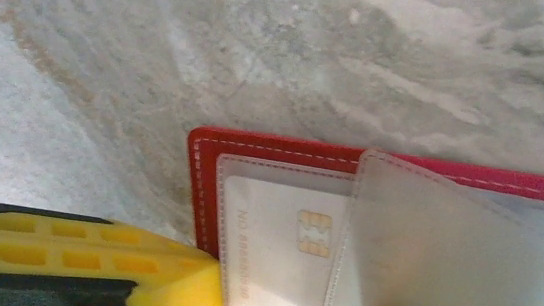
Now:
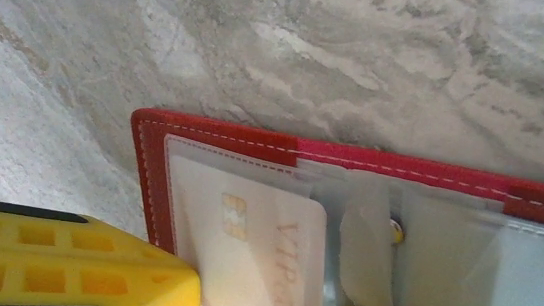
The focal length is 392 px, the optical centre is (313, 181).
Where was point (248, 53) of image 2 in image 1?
[334, 87]
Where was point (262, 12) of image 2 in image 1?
[354, 48]
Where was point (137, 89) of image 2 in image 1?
[199, 121]
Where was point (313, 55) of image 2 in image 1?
[409, 90]
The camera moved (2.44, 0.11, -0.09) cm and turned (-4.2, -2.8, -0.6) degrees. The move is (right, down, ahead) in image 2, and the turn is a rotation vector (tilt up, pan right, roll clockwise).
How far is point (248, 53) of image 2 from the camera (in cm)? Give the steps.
In image 1: (334, 87)
Lens distortion: small
Without the rotation = (334, 87) rotated by (4.2, 2.8, 0.6) degrees = (355, 56)
Parallax in x = 355 - 248 = 107 px
Pixels from centre = 355 - 313 = 42 px
Depth = (focal length * move right - pixels from centre * move ahead) / parallax = (392 * 2.44 - 42 * (-0.09)) / 107 = (956.48 - (-3.78)) / 107 = 960.26 / 107 = 9.0 cm
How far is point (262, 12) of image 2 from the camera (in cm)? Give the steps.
In image 1: (354, 48)
Lens distortion: small
Without the rotation = (354, 48) rotated by (4.2, 2.8, 0.6) degrees = (377, 15)
Parallax in x = 377 - 262 = 115 px
Pixels from centre = 377 - 313 = 64 px
Depth = (focal length * move right - pixels from centre * move ahead) / parallax = (392 * 2.44 - 64 * (-0.09)) / 115 = (956.48 - (-5.76)) / 115 = 962.24 / 115 = 8.4 cm
